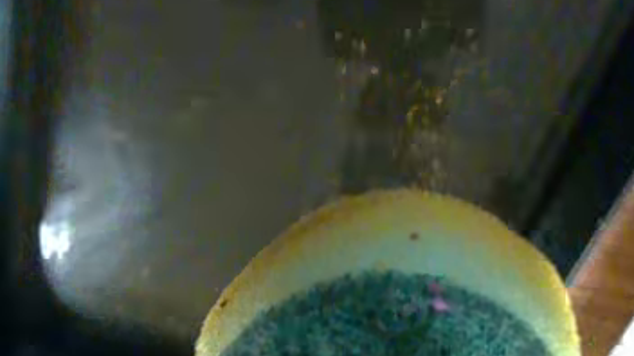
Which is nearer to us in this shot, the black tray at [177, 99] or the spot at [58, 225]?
the black tray at [177, 99]
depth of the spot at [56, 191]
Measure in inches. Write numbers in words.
nine inches
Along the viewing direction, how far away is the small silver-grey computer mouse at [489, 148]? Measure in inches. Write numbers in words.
not found
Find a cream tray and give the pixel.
not found
